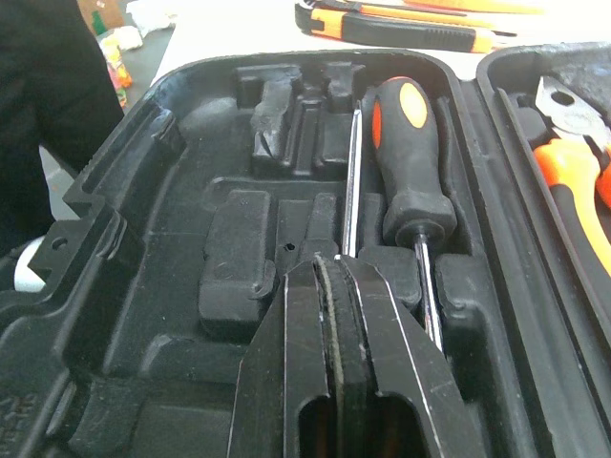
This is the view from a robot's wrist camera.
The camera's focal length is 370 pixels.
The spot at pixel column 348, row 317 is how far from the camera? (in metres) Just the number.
0.07
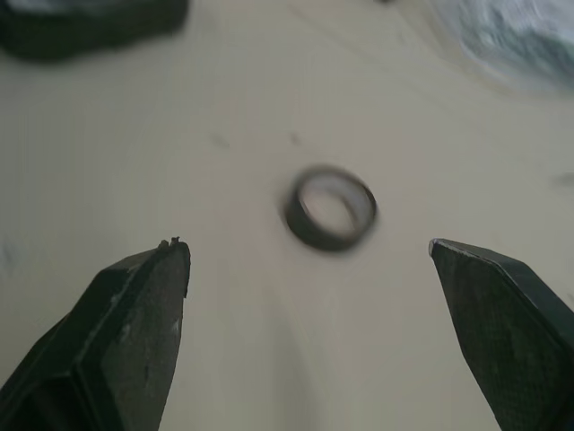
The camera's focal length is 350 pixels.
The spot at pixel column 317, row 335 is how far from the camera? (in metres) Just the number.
0.16
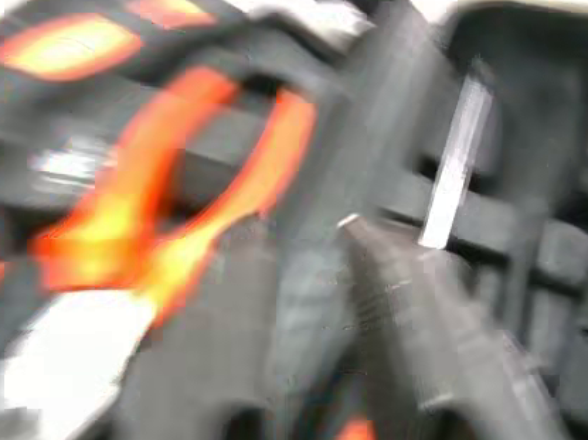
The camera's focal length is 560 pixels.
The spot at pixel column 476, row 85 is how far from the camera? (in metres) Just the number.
0.16
